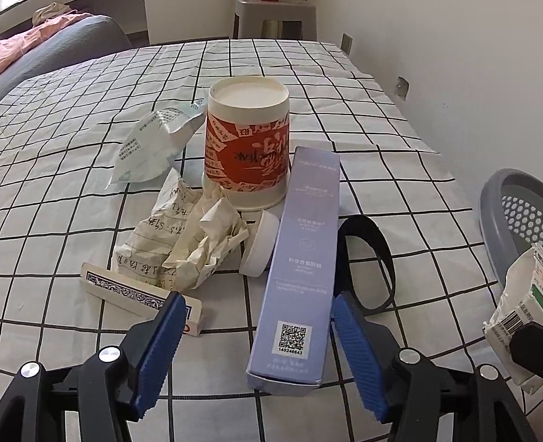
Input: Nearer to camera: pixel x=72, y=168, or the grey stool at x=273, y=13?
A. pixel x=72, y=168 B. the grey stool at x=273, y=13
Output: A
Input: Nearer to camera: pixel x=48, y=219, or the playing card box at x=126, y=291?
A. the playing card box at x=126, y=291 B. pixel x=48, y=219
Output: A
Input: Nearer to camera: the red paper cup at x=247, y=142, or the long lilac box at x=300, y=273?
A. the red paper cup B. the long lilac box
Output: B
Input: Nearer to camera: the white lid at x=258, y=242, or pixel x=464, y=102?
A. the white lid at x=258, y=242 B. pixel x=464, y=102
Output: A
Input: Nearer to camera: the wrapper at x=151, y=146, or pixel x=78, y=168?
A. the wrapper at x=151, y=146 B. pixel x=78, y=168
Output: A
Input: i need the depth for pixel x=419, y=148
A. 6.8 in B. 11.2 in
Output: B
